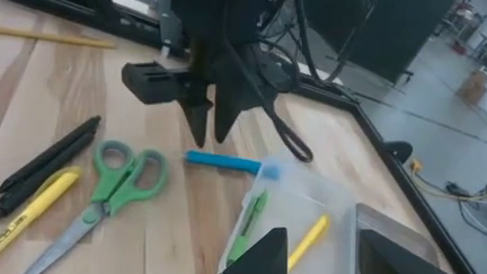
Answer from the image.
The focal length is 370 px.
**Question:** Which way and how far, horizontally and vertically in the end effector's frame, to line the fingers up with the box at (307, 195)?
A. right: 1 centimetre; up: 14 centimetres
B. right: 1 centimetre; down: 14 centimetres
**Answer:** B. right: 1 centimetre; down: 14 centimetres

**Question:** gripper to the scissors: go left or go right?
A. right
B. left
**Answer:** B. left

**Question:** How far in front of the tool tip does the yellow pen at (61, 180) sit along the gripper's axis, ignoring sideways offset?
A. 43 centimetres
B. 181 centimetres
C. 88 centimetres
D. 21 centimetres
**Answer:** D. 21 centimetres

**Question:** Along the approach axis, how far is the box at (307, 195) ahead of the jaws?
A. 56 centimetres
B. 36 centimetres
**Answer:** B. 36 centimetres

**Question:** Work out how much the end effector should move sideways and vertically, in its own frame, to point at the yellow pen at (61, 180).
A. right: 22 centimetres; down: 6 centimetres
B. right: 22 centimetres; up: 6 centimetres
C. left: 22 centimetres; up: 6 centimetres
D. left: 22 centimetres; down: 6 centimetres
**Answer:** D. left: 22 centimetres; down: 6 centimetres

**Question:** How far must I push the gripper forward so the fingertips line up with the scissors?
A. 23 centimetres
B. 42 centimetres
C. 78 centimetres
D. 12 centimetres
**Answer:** A. 23 centimetres

